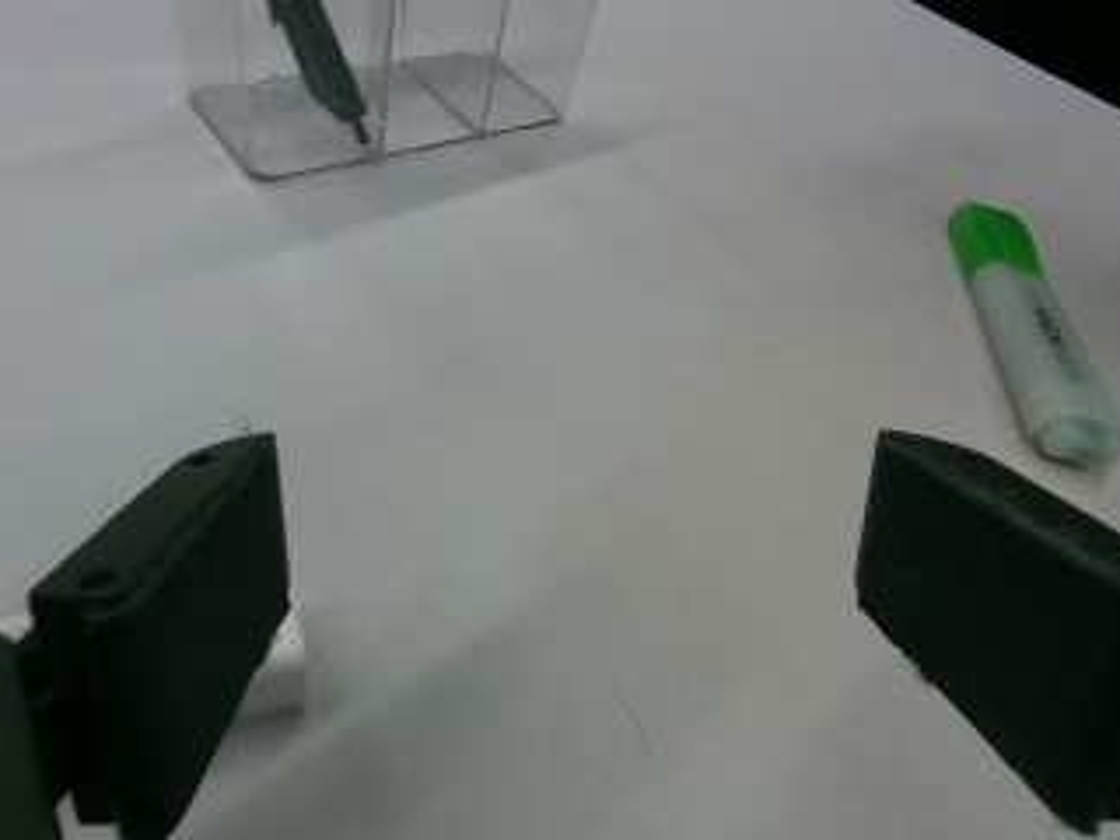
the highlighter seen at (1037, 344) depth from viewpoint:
23 cm.
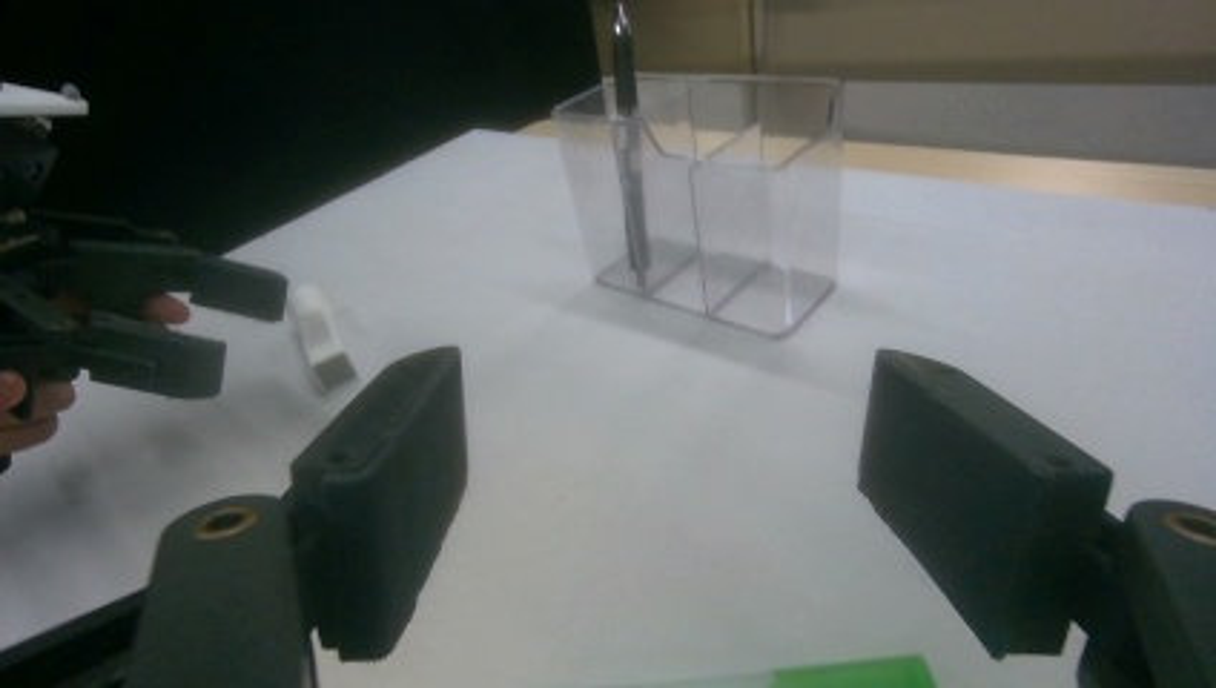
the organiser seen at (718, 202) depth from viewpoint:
27 cm.
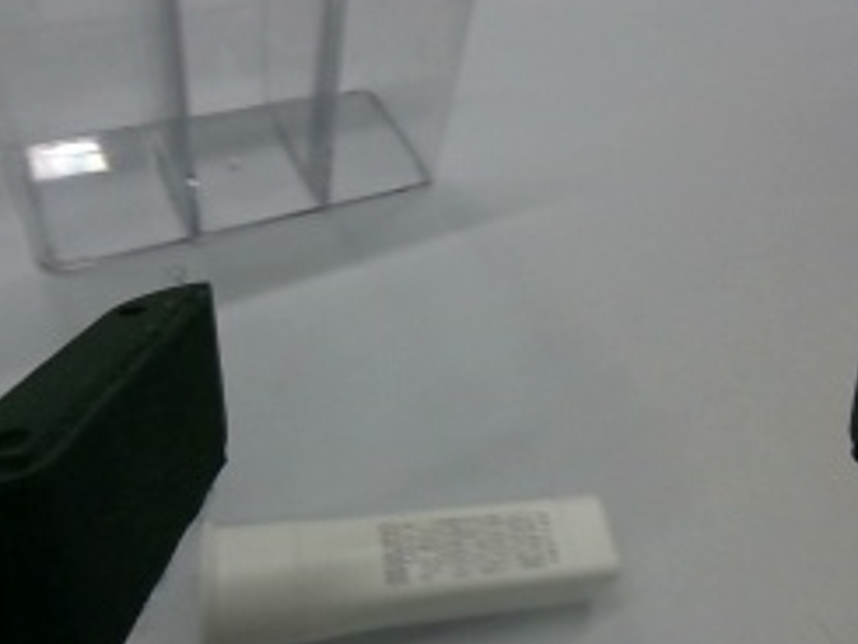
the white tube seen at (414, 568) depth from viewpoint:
16 cm.
